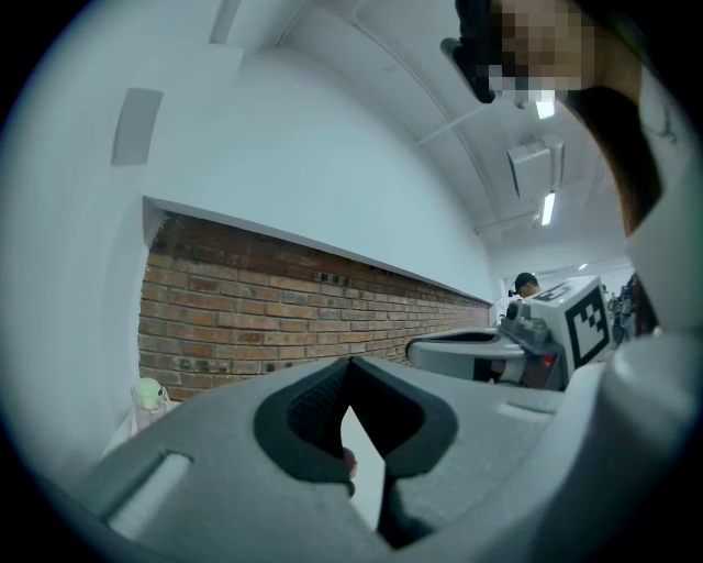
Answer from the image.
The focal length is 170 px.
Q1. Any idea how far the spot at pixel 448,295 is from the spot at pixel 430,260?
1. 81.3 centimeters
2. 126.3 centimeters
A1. 1

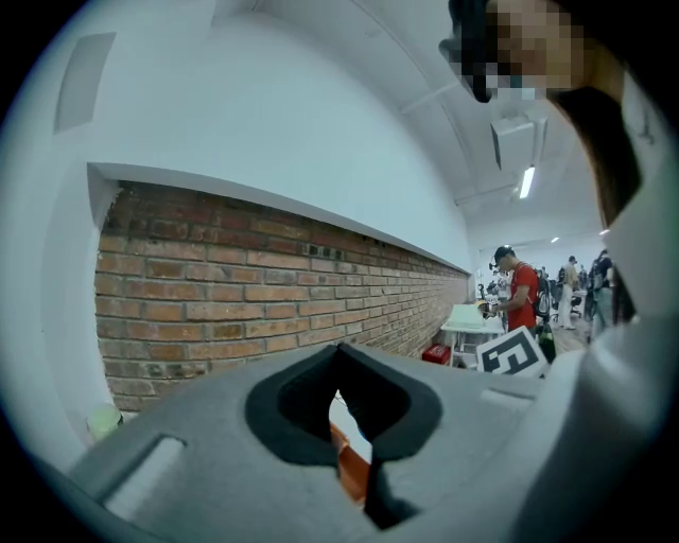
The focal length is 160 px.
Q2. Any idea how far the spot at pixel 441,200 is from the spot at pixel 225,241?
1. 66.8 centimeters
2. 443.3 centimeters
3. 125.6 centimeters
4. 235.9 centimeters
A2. 4

